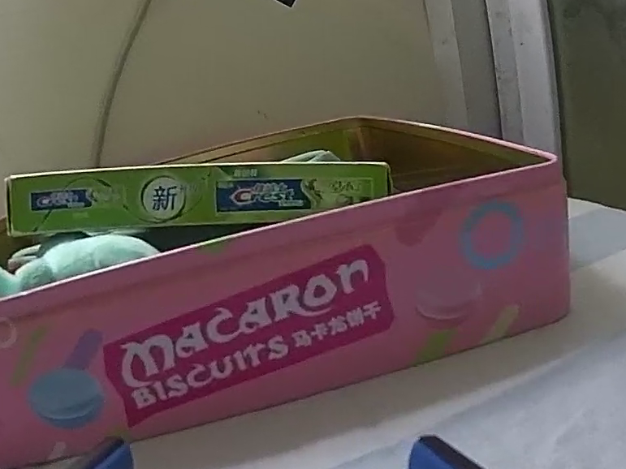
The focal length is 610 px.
1. Pushing it away from the image centre, which direction does the mint plush toy go: right or left? Format: JSON
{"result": "left"}
2. To get the green toothpaste box near <199, 199> out of the picture by the shortest sideways route, do I slide it left or right? Format: JSON
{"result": "left"}
3. The mint plush toy would fall on which page of a book spread, right or left, if the image is printed as-is? Format: JSON
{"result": "left"}
